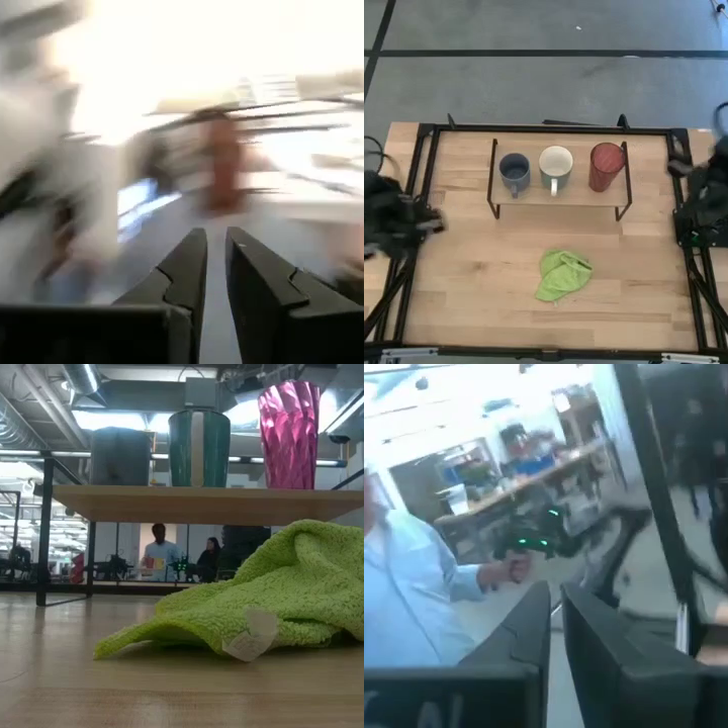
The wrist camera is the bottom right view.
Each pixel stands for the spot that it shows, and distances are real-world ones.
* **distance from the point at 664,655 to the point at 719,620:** 0.94 m
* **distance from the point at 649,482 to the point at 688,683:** 0.74 m
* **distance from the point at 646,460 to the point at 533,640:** 0.71 m
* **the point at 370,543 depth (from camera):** 0.63 m
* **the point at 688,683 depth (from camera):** 0.04 m
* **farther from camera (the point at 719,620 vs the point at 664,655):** the point at 719,620
